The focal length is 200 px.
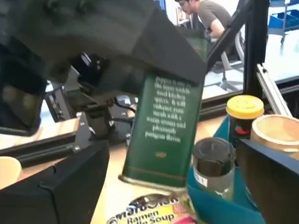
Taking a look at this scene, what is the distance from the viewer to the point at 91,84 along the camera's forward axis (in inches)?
6.67

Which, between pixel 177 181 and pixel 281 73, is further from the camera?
pixel 281 73

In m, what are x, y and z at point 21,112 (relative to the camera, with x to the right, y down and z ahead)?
(-0.080, 0.001, 0.129)

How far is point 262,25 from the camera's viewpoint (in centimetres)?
39.5

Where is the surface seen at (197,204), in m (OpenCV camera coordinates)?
(0.058, 0.113, 0.241)

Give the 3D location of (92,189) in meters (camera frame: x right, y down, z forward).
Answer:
(-0.024, 0.033, 0.085)

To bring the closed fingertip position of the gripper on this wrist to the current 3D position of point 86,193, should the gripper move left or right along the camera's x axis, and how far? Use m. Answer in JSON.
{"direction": "left", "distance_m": 0.039}

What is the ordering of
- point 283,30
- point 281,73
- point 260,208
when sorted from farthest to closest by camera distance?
1. point 283,30
2. point 281,73
3. point 260,208

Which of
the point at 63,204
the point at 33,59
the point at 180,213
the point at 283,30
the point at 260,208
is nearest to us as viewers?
the point at 63,204

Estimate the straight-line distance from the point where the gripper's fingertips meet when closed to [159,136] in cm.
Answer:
2.1

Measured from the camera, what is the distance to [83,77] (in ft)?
0.557

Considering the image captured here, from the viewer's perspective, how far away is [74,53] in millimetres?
97

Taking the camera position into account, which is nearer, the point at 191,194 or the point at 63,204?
the point at 63,204

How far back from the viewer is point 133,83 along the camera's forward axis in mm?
161

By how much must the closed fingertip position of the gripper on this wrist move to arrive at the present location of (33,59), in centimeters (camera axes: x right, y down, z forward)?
(-8.5, -5.2, 1.6)

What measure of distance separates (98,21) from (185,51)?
0.136ft

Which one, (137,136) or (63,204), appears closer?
(63,204)

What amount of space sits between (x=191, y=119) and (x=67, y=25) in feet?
0.225

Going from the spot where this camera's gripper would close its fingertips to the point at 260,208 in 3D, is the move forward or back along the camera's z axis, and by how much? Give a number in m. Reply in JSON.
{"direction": "back", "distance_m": 0.024}

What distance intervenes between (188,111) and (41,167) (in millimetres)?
425

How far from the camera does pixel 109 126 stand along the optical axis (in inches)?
17.38

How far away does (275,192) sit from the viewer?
0.248ft

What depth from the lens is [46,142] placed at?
1.559ft

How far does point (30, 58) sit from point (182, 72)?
3.66 inches

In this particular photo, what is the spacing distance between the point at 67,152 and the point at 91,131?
66mm

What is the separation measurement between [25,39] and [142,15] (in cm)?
5.0

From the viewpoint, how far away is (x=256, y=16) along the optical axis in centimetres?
38.5
